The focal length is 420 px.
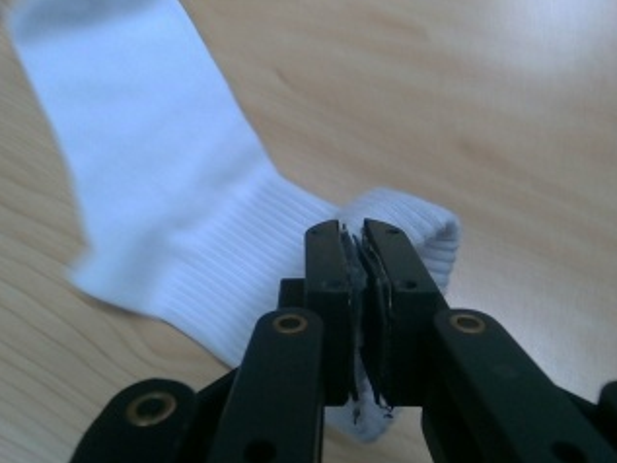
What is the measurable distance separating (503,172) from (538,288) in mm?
51

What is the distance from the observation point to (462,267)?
0.539 feet

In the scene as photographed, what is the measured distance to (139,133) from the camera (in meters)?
0.193

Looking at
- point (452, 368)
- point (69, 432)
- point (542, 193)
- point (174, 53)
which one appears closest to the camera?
point (452, 368)

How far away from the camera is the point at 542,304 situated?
0.158 m

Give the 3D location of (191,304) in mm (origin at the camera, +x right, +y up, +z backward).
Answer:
(-45, -28, -164)

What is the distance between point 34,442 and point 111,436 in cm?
13.5

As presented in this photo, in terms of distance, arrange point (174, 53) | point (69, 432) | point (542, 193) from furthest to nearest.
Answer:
1. point (174, 53)
2. point (542, 193)
3. point (69, 432)

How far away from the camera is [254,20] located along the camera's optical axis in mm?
214

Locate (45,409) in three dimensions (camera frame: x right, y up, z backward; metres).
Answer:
(-0.097, -0.066, -0.156)

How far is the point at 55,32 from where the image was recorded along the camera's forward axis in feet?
0.704

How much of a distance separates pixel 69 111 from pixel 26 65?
0.040 m

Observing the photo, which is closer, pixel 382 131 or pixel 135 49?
pixel 382 131

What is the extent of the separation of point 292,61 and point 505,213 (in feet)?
0.393

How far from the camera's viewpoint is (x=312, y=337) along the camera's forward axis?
70 mm

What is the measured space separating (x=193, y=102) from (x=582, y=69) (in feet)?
0.596

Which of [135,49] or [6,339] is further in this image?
[135,49]

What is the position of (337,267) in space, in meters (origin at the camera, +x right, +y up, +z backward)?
(0.006, -0.008, -0.090)

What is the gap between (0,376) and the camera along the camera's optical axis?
6.34 inches

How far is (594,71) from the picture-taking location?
0.192 meters

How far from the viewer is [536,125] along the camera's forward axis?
0.184m

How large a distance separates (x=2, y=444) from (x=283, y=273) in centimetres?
11.8

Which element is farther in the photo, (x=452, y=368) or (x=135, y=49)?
(x=135, y=49)
